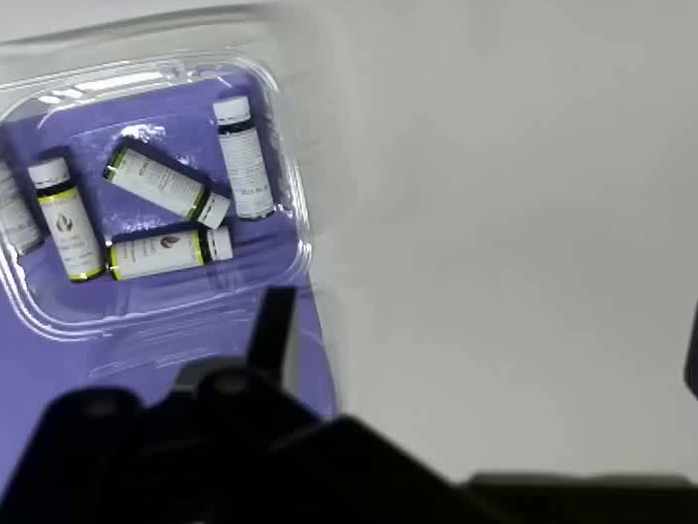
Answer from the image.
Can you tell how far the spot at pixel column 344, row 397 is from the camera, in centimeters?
Looks like 56.1 cm.
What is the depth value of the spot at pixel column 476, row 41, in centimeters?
Around 49.0 cm.
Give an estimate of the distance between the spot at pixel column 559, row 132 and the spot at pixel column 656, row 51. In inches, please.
They're about 3.5 in apart.
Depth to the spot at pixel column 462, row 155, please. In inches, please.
20.2 in from the camera.
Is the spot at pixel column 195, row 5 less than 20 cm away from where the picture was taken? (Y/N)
N
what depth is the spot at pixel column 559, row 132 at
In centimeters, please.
I'd say 52.2 cm.
